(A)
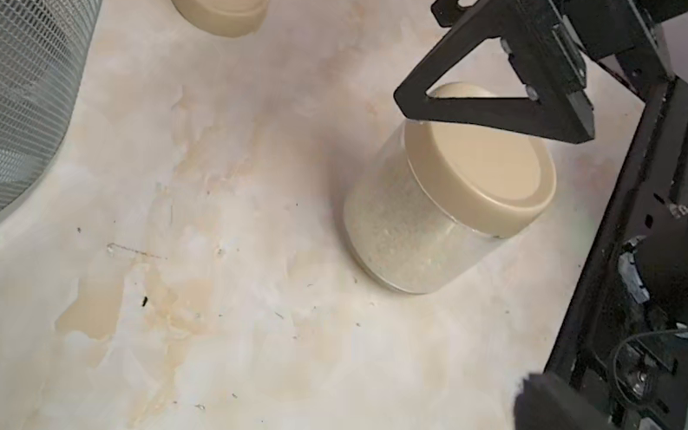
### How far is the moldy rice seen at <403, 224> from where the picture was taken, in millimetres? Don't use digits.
Three hundred forty-eight millimetres.

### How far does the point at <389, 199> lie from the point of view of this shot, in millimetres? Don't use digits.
Three hundred fifty millimetres.

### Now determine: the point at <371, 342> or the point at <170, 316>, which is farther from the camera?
The point at <371, 342>.

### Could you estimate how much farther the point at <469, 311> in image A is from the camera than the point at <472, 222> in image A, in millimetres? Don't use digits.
Ninety-eight millimetres.

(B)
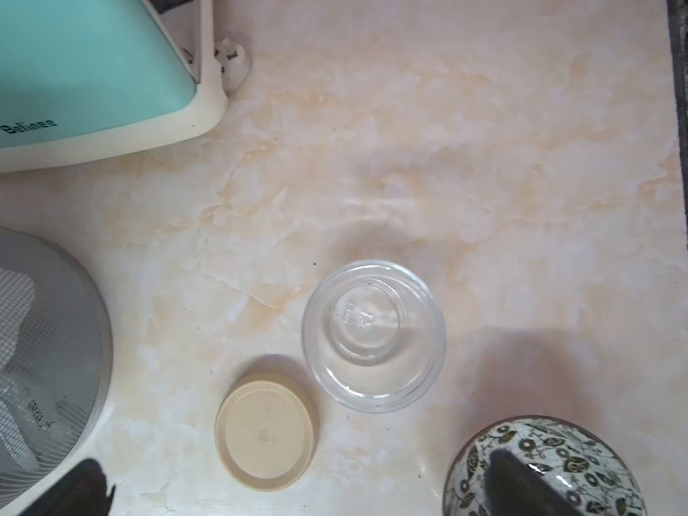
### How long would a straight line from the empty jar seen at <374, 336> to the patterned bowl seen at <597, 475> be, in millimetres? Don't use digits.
One hundred sixty-nine millimetres.

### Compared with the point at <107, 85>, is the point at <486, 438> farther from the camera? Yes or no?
Yes.

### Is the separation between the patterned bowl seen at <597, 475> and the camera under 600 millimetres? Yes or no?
Yes.

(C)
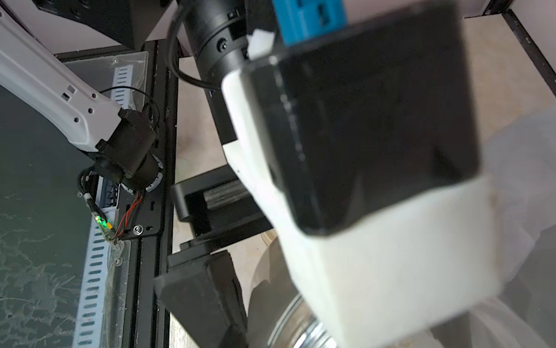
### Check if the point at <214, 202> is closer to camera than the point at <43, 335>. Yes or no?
Yes.

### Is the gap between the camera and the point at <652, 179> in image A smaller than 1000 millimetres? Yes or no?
Yes.

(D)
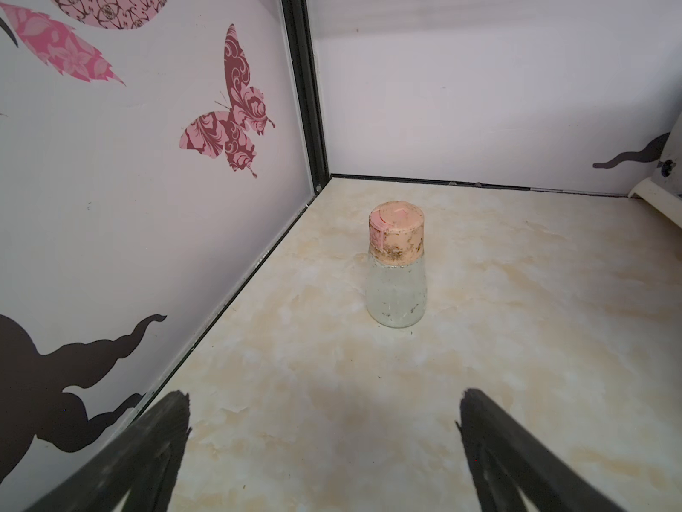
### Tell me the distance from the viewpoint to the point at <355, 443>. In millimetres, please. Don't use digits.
Two hundred twenty-six millimetres.

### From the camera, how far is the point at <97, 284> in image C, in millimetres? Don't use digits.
Four hundred seventy-seven millimetres.

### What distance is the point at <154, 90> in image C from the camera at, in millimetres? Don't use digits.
Six hundred twenty-four millimetres.

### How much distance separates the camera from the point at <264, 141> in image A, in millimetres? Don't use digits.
Three hundred ninety-eight millimetres.

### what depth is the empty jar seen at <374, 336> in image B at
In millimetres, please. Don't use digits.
Three hundred twenty-seven millimetres.

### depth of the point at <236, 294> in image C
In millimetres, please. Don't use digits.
One hundred twenty-seven millimetres.

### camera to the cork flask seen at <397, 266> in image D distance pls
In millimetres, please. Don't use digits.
Two hundred forty-nine millimetres.

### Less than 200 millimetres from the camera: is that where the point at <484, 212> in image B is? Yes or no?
No.

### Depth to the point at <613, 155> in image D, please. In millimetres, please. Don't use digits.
Four hundred thirty-eight millimetres.

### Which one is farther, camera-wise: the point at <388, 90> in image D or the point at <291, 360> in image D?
The point at <388, 90> in image D.

